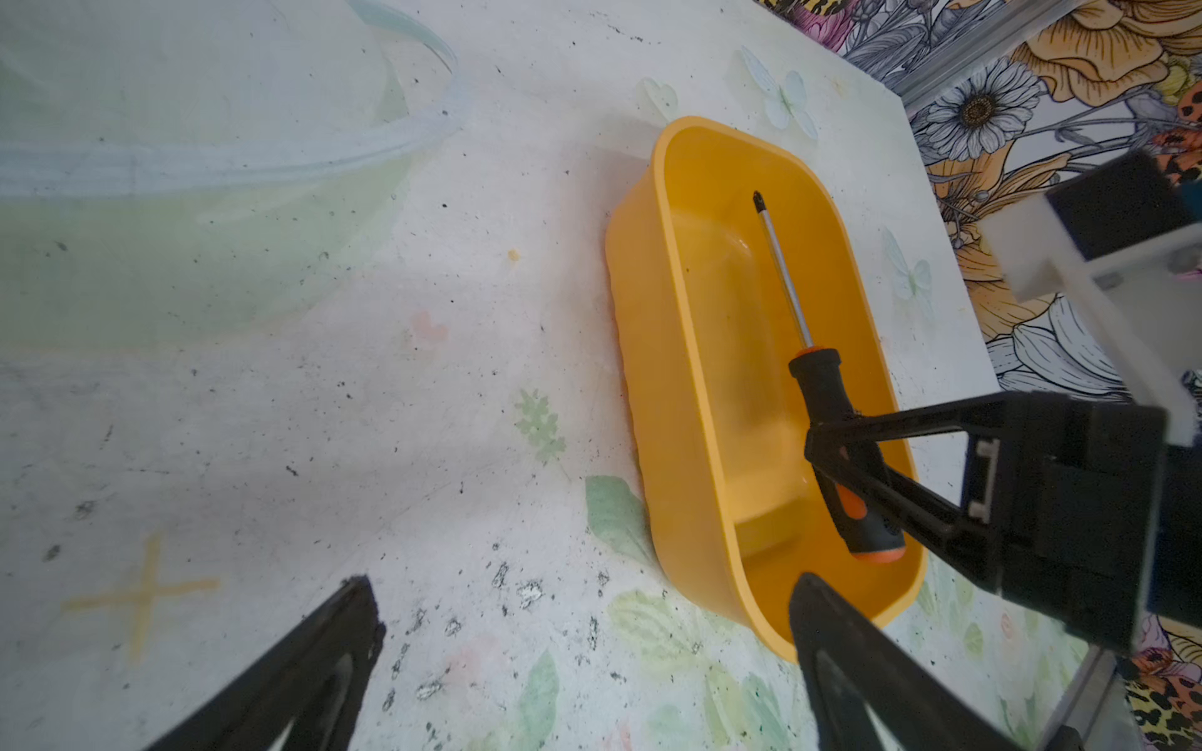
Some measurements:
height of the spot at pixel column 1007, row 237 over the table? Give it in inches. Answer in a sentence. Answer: It's 5.9 inches up.
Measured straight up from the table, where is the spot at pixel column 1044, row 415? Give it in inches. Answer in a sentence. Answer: It's 5.8 inches up.
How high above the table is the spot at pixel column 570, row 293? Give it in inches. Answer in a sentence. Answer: Its height is 0.0 inches.
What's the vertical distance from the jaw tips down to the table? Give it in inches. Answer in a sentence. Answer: The tips are 3.9 inches up.
